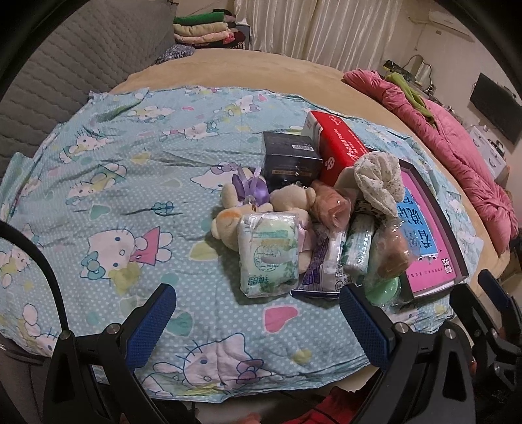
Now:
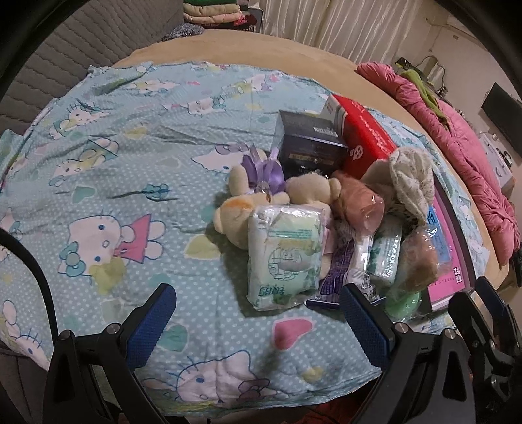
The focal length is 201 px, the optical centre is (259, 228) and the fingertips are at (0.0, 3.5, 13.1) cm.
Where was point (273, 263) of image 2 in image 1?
[257, 258]
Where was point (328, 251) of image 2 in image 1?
[307, 248]
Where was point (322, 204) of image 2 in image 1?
[300, 210]
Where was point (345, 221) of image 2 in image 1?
[321, 223]
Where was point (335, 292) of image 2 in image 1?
[314, 282]
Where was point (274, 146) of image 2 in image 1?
[260, 164]
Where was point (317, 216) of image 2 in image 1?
[292, 219]
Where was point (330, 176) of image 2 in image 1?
[309, 186]
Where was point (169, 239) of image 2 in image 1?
[175, 246]
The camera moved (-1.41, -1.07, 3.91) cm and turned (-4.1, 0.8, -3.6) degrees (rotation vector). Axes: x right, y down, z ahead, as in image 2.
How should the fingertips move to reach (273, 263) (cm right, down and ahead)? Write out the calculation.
Same point in image 1: (257, 258)
Lens distortion: small
Without the rotation = (257, 258) rotated by (4.1, -0.8, 3.6) degrees = (253, 243)
Disparity in x = 253 - 273 = -20 px
Pixels from centre = 253 - 259 = -6 px
Depth = (focal length * move right - pixels from centre * move ahead) / disparity = (201 * (-1.41) - (-6) * 3.91) / (-20) = (-283.41 - (-23.46)) / (-20) = -259.95 / (-20) = 13.0 cm
Right of the camera = (x - centre x) * depth / focal length = (273 - 259) * 13.0 / 201 = 0.9 cm
Down from the camera = (y - centre y) * depth / focal length = (263 - 228) * 13.0 / 201 = 2.3 cm
Offset = (right, down, depth) - fingertips = (0.9, 2.3, 13.0) - (0.0, 3.5, 13.1) = (0.9, -1.2, -0.1) cm
Between the fingers? maybe
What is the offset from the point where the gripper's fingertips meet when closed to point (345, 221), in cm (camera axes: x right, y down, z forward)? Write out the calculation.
Same point in image 1: (321, 223)
Lens distortion: too large to triangulate
Depth by eye ~ 17.0 cm
Right of the camera ~ 7.8 cm
Down from the camera ~ -0.6 cm
Offset = (right, down, depth) - fingertips = (7.8, -0.6, 17.0) - (0.0, 3.5, 13.1) = (7.8, -4.1, 3.9) cm
Between the fingers? no
